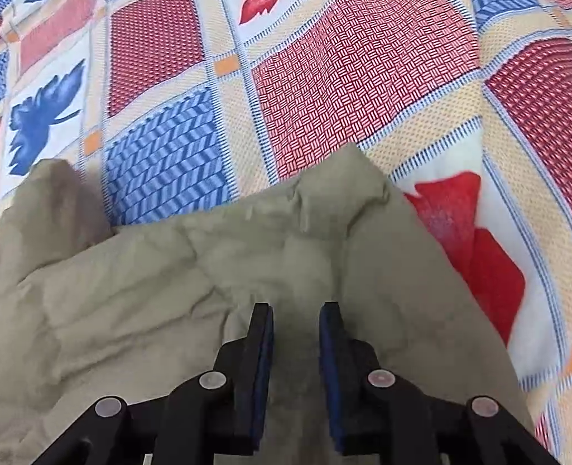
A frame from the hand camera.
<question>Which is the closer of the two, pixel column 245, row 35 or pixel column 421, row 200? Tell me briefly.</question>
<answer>Pixel column 421, row 200 is nearer the lens.</answer>
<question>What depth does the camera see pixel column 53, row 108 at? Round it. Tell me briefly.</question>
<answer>Approximately 11 inches.</answer>
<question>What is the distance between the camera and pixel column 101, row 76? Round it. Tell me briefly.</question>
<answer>Around 10 inches.</answer>
